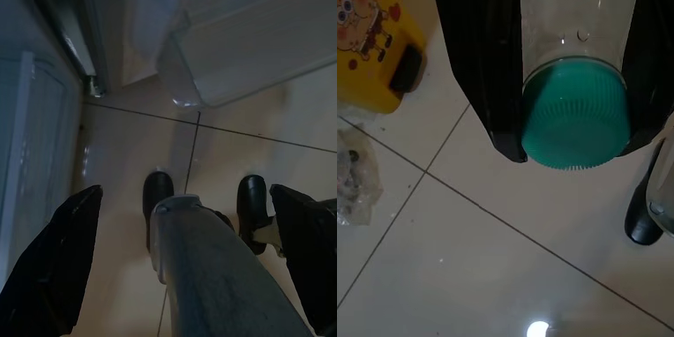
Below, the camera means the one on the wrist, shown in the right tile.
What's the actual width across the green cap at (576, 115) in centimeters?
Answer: 2.5 cm
